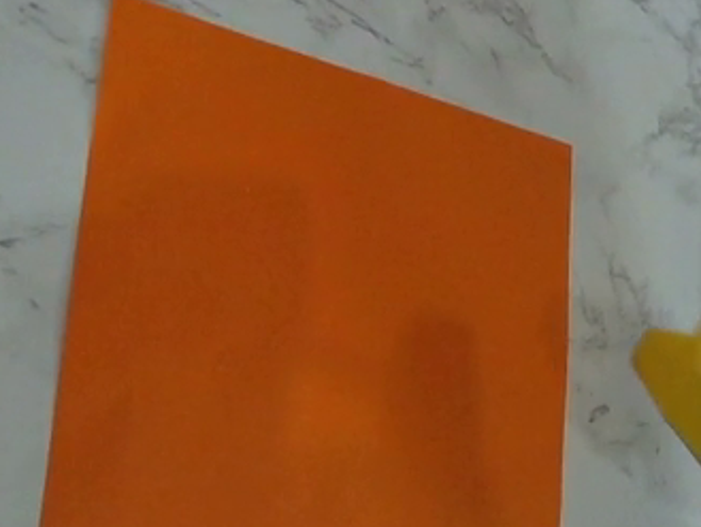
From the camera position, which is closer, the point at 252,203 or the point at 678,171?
the point at 252,203

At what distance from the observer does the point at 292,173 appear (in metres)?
0.242

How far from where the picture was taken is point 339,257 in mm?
253

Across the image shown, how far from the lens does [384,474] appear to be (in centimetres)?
26.4

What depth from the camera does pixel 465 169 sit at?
290 mm

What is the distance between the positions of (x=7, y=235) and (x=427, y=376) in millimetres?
139

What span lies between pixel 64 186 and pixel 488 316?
0.155 meters

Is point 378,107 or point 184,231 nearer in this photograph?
point 184,231

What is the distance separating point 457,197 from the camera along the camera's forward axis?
0.286 m

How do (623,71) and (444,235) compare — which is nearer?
(444,235)

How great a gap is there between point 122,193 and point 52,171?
0.018 metres

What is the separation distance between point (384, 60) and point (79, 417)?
14.1 cm

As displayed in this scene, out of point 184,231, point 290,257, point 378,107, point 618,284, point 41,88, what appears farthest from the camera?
point 618,284

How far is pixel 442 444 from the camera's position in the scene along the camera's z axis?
280 mm

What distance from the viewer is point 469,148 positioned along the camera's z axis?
0.292 m

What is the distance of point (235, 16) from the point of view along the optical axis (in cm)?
23.0

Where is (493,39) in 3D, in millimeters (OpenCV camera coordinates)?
(53, -83, 300)

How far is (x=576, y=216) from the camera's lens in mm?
331

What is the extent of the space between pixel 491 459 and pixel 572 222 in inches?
3.87

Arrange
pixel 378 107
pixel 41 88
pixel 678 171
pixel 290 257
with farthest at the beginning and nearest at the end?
pixel 678 171 > pixel 378 107 > pixel 290 257 > pixel 41 88

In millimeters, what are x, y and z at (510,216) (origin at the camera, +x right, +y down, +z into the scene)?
(59, -17, 305)

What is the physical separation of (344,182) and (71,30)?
3.59 inches

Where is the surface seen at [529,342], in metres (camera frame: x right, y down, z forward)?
(0.066, 0.029, 0.310)
